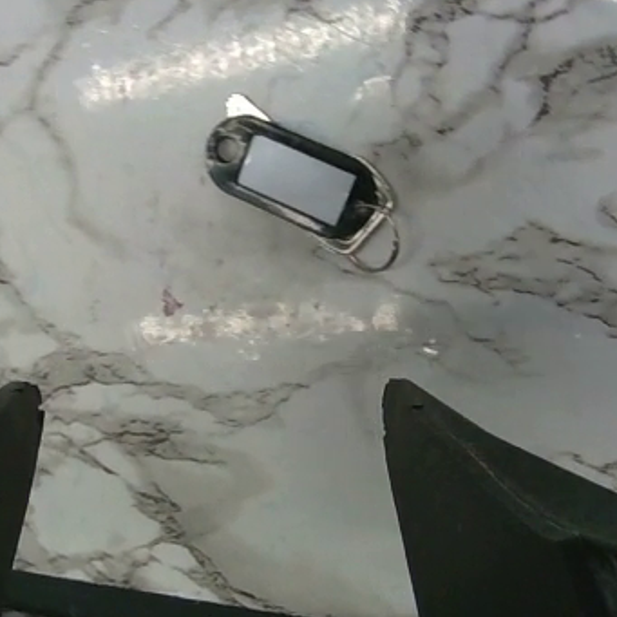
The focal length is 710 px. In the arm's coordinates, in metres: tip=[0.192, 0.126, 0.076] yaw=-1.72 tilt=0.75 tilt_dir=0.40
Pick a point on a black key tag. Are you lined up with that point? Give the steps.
Black key tag: pixel (306, 183)
Going straight down, the gripper lands at: (308, 326)
Offset right in the image ≈ 0.001 m
Offset up in the image ≈ 0.041 m
Image right, in the arm's axes = (cos(yaw), sin(yaw)) = (cos(-1.72), sin(-1.72)) = (-0.149, -0.989)
Image up, in the arm's axes = (-sin(yaw), cos(yaw)) = (0.989, -0.149)
Move = offset right × image right + offset up × image up = 0.001 × (-0.149, -0.989) + 0.041 × (0.989, -0.149) = (0.040, -0.007) m
Target = tip + move = (0.192, 0.126) + (0.040, -0.007) = (0.232, 0.119) m
Length of the move = √(0.040² + (-0.007)²) = 0.041 m
Lined up (within 0.02 m)? 0.041 ≥ 0.02, so no
